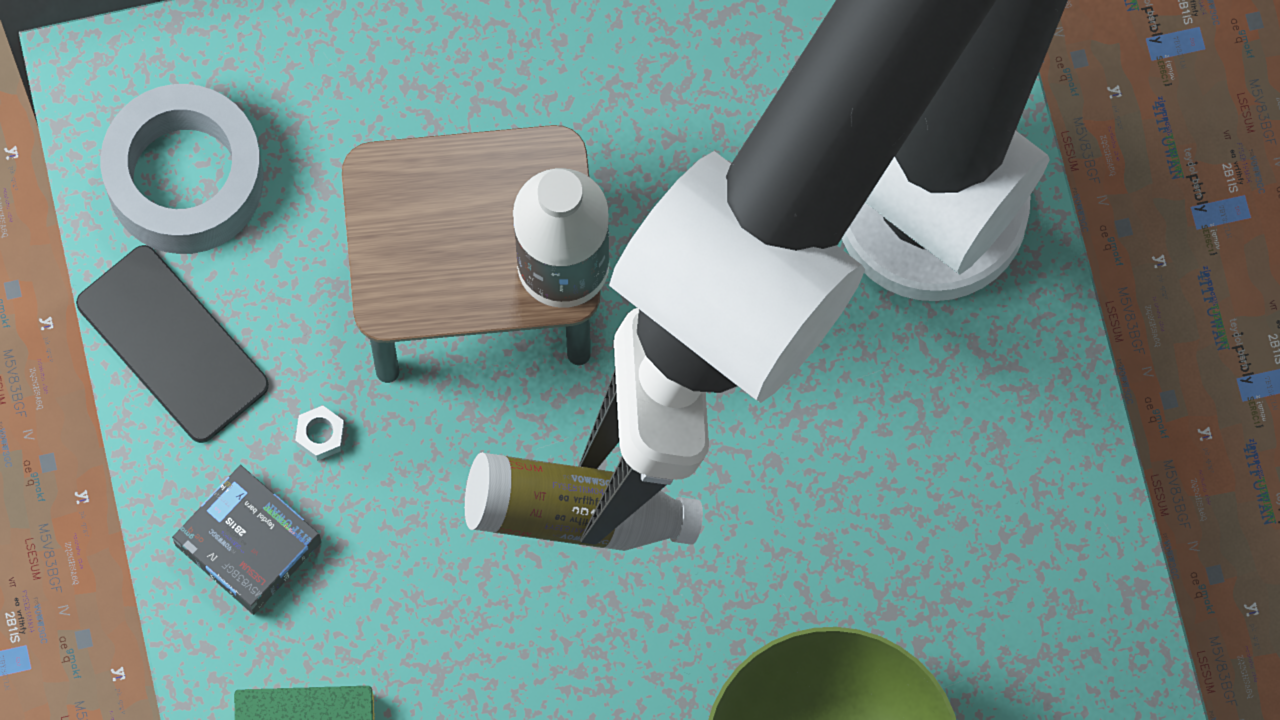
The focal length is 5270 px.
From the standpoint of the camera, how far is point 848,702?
374.6 cm

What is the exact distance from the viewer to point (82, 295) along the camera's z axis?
382.7 centimetres

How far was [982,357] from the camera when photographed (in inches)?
150.52

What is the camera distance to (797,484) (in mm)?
3798

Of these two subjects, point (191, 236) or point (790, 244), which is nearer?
point (790, 244)

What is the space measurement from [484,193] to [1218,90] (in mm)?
1113

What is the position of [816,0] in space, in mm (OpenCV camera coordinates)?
(130, -266, 3897)

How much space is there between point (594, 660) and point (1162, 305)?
98.7cm

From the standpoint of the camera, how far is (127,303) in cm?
382.5

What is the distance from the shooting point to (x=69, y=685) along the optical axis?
4.491 meters

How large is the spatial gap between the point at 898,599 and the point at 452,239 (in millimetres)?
413

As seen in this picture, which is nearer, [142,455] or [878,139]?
[878,139]

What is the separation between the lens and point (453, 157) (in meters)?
3.723

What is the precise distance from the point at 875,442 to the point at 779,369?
2.000 feet

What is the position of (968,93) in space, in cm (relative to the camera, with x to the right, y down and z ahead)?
(22.1, -18.0, 355.5)

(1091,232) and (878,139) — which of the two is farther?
(1091,232)

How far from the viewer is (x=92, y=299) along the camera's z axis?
3826mm
